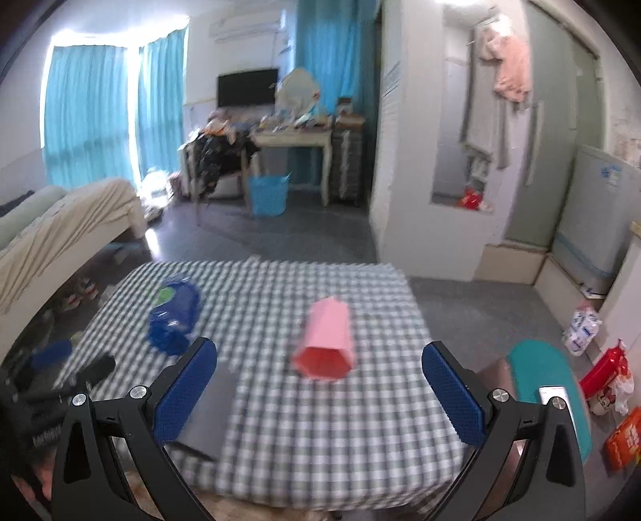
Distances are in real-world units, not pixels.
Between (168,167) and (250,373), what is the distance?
11.480ft

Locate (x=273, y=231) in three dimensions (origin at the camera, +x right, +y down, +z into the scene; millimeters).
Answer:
(-349, -281, 1797)

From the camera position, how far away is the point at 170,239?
1665 millimetres

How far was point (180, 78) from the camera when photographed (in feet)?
6.700

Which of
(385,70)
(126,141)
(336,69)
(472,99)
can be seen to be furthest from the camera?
(126,141)

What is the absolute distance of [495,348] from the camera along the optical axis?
2.976 ft

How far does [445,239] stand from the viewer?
1.174 m

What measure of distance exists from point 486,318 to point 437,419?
1.129m

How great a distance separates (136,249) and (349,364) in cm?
195.2

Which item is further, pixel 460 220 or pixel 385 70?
pixel 385 70

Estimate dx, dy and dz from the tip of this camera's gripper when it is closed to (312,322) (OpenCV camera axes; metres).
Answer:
(-0.011, 0.026, 0.160)

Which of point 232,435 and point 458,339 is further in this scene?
point 458,339

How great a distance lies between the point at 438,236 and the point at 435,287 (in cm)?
29.0

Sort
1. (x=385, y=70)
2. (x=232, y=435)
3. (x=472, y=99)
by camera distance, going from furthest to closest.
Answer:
(x=385, y=70) → (x=472, y=99) → (x=232, y=435)

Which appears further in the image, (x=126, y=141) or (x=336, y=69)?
(x=126, y=141)

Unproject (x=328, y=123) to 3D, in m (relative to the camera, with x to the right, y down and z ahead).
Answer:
(0.076, -1.359, 2.029)

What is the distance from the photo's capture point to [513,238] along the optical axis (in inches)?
45.96

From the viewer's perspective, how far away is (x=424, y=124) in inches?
34.91

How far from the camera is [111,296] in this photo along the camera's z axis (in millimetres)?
361

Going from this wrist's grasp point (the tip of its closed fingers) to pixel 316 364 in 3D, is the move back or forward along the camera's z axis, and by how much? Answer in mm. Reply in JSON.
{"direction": "forward", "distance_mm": 129}

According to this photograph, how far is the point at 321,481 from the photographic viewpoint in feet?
0.556

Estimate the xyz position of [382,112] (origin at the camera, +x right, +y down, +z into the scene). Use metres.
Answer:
(0.458, -1.148, 1.509)

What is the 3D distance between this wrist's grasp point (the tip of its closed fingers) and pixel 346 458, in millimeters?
166

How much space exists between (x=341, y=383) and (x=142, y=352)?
282mm

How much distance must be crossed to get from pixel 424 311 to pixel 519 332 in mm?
592

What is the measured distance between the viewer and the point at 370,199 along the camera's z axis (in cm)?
209.1

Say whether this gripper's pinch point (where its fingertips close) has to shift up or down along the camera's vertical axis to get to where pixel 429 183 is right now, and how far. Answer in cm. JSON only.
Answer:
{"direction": "up", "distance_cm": 43.6}
